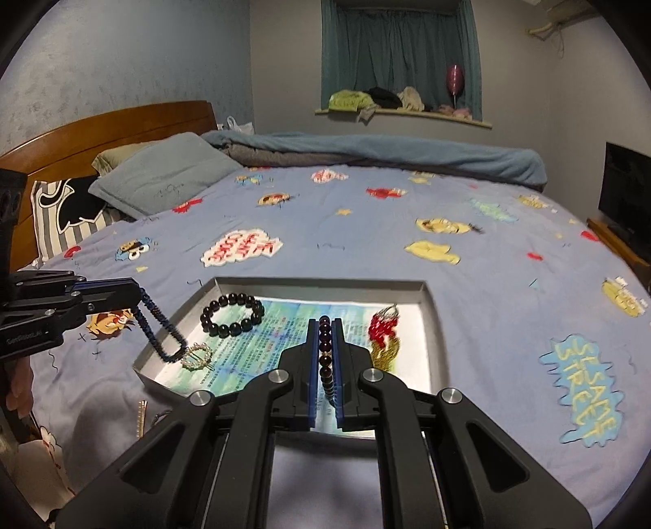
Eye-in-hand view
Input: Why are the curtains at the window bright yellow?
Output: The curtains aren't yellow; they are a dark blue-green.
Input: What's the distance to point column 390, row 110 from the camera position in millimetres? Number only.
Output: 1845
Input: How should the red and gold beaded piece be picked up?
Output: Grip it gently so the small beads aren't crushed or pulled loose.
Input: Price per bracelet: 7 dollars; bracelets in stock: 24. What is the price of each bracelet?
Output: 7 dollars
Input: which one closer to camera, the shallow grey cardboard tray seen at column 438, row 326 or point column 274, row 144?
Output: shallow grey cardboard tray seen at column 438, row 326
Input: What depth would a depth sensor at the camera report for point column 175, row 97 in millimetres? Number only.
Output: 1179
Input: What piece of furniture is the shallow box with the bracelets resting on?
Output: Bed
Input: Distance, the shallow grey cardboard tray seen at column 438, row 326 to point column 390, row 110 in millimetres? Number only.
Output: 2229
